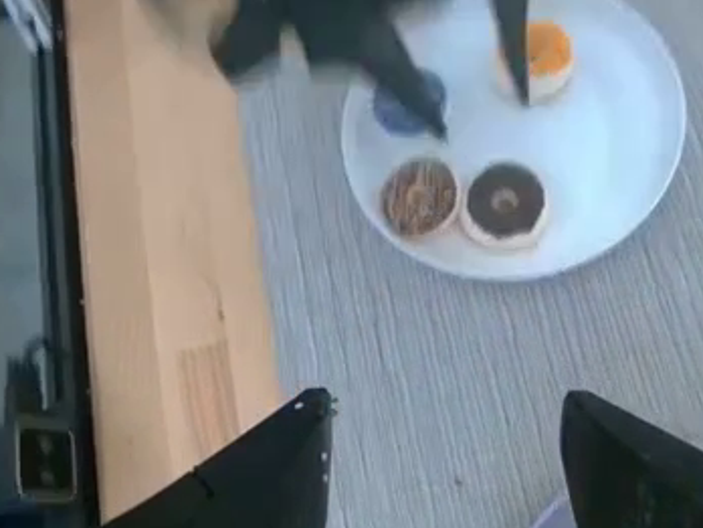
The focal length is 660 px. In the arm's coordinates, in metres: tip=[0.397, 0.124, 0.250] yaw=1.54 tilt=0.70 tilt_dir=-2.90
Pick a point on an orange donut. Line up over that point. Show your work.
Orange donut: at (546, 55)
Spot straight below the gripper: (522, 508)
Gap right in the picture ≈ 0.032 m
Gap up in the picture ≈ 0.256 m
Picture right, in the arm's axes = (cos(yaw), sin(yaw)) = (cos(1.54), sin(1.54)) = (0.031, 1.000)
Picture up, in the arm's axes = (-sin(yaw), cos(yaw)) = (-1.000, 0.031)
Move = gap right * picture right + gap up * picture up = 0.032 * (0.031, 1.000) + 0.256 * (-1.000, 0.031) = (-0.255, 0.040) m
Target = tip + move = (0.397, 0.124) + (-0.255, 0.040) = (0.142, 0.164) m
Distance to move = sqrt((-0.255)^2 + 0.040^2) = 0.258 m
Lined up to begin with (within 0.02 m)? 0.258 >= 0.02, so no
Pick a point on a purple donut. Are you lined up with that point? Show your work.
Purple donut: at (407, 102)
Spot straight below the gripper: (522, 508)
Gap right in the picture ≈ -0.039 m
Gap up in the picture ≈ 0.187 m
Picture right, in the arm's axes = (cos(yaw), sin(yaw)) = (cos(1.54), sin(1.54)) = (0.031, 1.000)
Picture up, in the arm's axes = (-sin(yaw), cos(yaw)) = (-1.000, 0.031)
Move = gap right * picture right + gap up * picture up = -0.039 * (0.031, 1.000) + 0.187 * (-1.000, 0.031) = (-0.188, -0.033) m
Target = tip + move = (0.397, 0.124) + (-0.188, -0.033) = (0.209, 0.091) m
Distance to move = sqrt((-0.188)^2 + (-0.033)^2) = 0.191 m
Lined up (within 0.02 m)? 0.191 >= 0.02, so no
